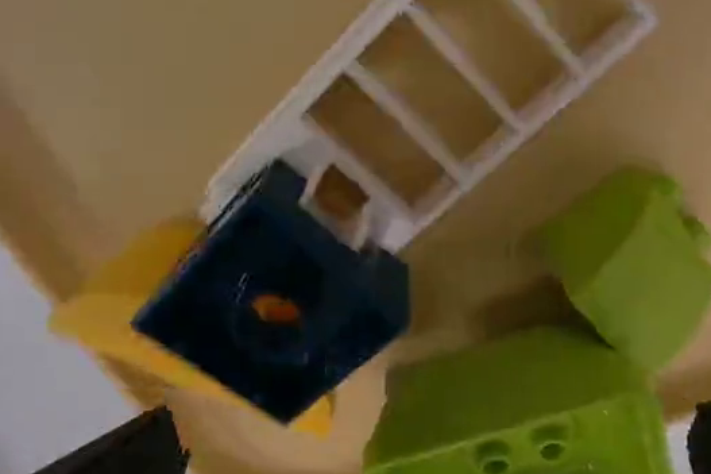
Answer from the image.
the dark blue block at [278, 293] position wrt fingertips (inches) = 1 to the left, then 1 up, then 0 forward
